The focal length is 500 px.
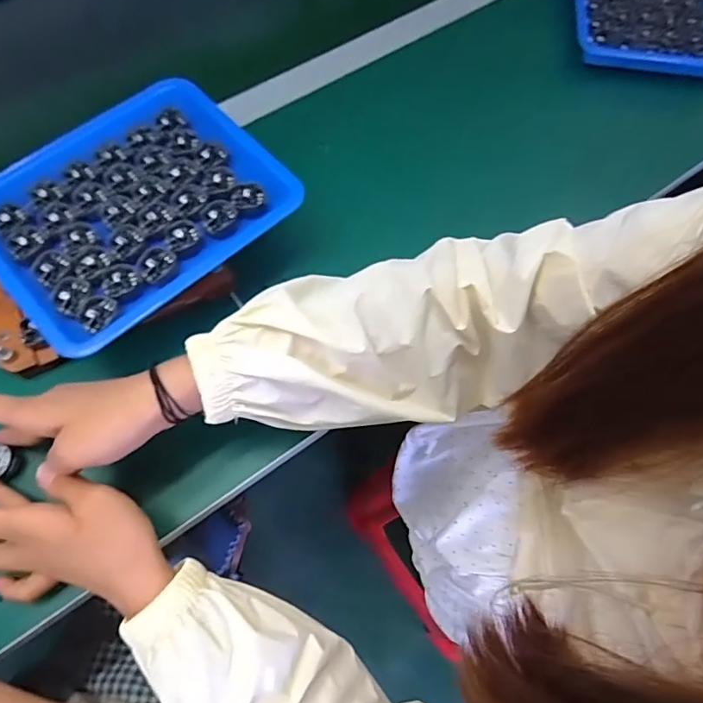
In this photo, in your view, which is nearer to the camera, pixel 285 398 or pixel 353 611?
pixel 285 398

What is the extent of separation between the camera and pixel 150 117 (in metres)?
0.435

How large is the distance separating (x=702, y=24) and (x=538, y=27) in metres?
0.176

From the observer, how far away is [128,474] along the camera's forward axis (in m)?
0.358

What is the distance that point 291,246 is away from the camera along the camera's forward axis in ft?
1.448

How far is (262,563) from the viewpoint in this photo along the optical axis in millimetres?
930

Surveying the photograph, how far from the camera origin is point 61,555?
0.956 feet

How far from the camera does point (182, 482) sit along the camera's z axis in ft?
1.219

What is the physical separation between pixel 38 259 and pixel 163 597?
265mm

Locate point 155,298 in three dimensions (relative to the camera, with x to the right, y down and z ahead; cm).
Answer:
(-14.6, -3.8, 37.3)

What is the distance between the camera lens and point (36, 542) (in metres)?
0.290

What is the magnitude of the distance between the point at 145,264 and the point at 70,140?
0.135 m

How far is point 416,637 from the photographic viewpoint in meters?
0.924

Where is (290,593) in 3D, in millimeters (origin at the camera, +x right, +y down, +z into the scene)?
(-118, 466, 924)

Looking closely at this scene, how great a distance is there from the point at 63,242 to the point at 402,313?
0.266 m

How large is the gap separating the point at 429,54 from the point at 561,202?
25.5cm

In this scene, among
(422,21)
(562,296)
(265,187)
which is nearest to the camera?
(562,296)

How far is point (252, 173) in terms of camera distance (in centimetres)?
41.5

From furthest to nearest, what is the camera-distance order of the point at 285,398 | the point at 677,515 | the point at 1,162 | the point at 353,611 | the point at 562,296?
the point at 353,611
the point at 1,162
the point at 285,398
the point at 562,296
the point at 677,515

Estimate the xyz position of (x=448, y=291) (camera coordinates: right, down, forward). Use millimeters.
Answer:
(61, -36, 321)

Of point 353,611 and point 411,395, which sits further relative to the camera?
point 353,611

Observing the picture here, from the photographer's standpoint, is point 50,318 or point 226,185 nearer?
point 50,318

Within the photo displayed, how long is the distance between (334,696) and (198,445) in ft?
0.638
